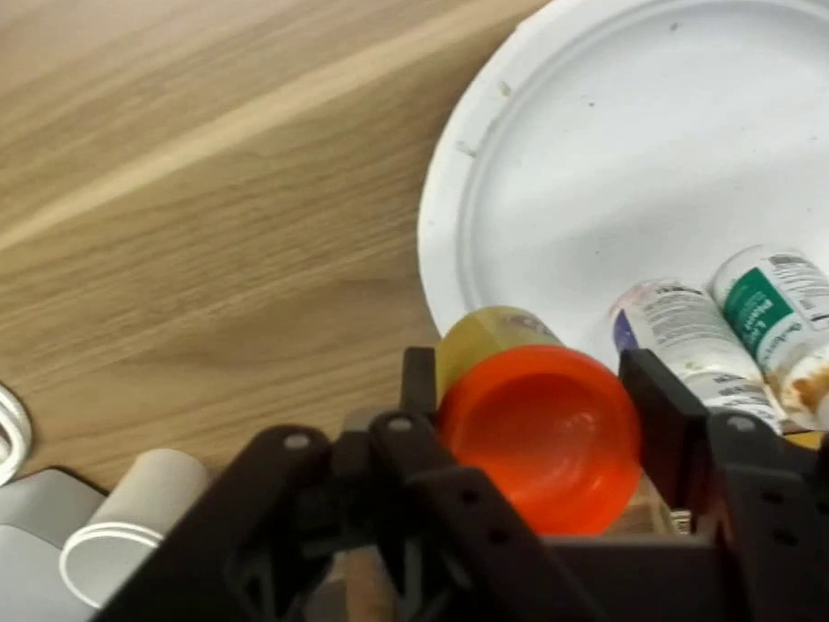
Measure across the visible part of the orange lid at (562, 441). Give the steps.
Actual span ≈ 4.8 cm
Edges: (477, 363), (627, 501)
Span in the image = √((627 − 477)² + (501 − 363)²) = 204 px
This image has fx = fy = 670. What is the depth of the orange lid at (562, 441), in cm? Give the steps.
Depth = focal length × actual span ÷ span in the image = 670 × 4.8 ÷ 204 = 15.8 cm
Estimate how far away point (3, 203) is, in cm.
30.2
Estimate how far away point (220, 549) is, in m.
0.091
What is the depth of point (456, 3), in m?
0.250
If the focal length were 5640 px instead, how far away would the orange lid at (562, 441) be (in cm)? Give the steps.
Depth = focal length × actual span ÷ span in the image = 5640 × 4.8 ÷ 204 = 132.7 cm
